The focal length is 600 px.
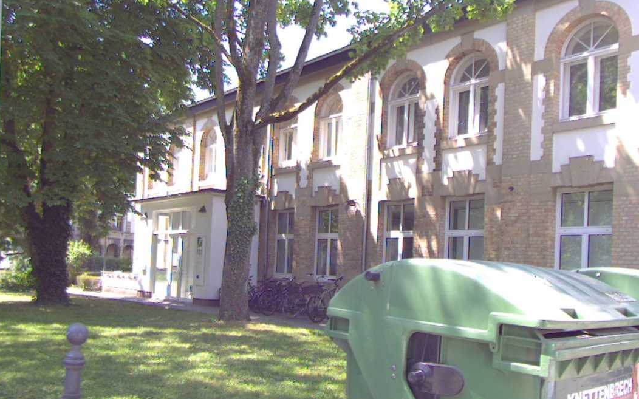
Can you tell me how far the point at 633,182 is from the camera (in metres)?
12.1

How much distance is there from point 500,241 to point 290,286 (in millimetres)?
5788

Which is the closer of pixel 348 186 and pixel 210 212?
pixel 348 186

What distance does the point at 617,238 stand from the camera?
12179 mm

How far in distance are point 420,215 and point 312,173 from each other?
4.63m

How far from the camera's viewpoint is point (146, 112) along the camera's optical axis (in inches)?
593

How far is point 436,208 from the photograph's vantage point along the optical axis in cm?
1553

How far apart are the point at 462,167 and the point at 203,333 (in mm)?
8121

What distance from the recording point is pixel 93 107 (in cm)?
1481

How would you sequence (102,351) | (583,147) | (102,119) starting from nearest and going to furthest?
(102,351)
(583,147)
(102,119)

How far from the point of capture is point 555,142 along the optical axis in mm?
13401

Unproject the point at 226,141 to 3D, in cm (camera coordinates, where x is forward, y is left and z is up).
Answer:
(1333, 208, 123)

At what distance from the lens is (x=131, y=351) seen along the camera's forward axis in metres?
7.60

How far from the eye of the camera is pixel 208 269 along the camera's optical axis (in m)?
19.6

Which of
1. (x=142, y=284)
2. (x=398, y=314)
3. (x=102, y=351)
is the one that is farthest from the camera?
(x=142, y=284)

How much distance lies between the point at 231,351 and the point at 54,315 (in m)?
5.32

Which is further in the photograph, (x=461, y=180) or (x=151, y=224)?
(x=151, y=224)

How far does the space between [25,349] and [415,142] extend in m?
11.3

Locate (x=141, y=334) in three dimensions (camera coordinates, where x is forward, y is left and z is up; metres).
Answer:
(9.28, 2.85, -2.07)

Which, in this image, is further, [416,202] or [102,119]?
[416,202]

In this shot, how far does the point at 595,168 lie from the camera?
12.6 m

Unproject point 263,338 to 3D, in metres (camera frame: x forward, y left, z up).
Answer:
(9.26, 0.88, -2.10)

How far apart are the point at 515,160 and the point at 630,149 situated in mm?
2348
